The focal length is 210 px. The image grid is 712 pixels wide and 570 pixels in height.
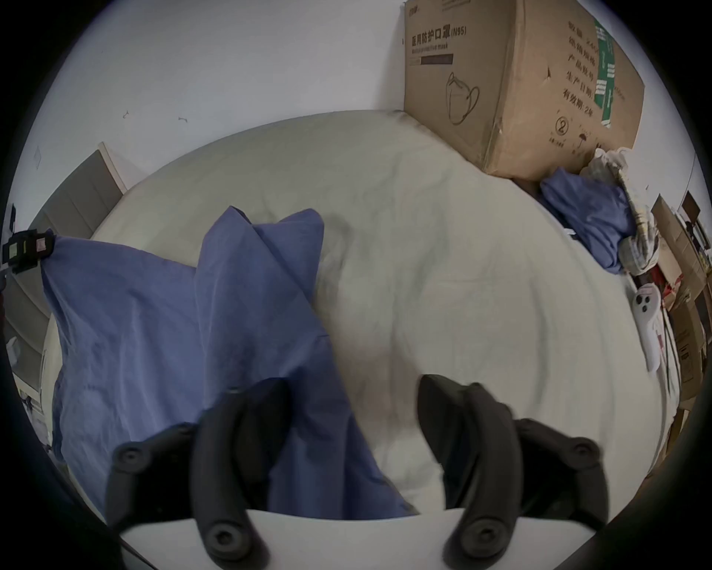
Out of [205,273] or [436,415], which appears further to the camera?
[205,273]

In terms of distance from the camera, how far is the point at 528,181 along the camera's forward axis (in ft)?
0.940

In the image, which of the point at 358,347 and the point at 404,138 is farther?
the point at 404,138

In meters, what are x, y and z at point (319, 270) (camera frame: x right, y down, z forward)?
(-0.031, -0.013, 0.176)

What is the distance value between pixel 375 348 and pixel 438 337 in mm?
45

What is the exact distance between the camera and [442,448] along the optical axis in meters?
0.089

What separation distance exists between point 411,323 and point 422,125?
593mm

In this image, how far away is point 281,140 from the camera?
418mm

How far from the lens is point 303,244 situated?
207 mm

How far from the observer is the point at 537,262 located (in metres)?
0.170

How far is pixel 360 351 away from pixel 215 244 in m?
0.219

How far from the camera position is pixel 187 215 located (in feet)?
0.843

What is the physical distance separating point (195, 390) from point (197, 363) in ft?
0.069

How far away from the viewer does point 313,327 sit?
6.82 inches

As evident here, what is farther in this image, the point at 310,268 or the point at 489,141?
the point at 489,141

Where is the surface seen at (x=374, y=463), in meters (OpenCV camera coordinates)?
(0.011, 0.103, 0.093)

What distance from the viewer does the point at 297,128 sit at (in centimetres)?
47.6

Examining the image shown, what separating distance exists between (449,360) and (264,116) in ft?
3.218

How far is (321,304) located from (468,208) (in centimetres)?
20.4

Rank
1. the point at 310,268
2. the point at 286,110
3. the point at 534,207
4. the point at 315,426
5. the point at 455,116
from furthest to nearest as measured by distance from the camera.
the point at 286,110 > the point at 455,116 > the point at 534,207 > the point at 310,268 > the point at 315,426

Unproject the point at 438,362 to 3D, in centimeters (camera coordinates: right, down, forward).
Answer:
(5.5, 5.1, 12.7)

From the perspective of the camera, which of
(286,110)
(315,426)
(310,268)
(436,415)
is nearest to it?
(436,415)

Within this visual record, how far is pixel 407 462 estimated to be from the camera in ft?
0.304
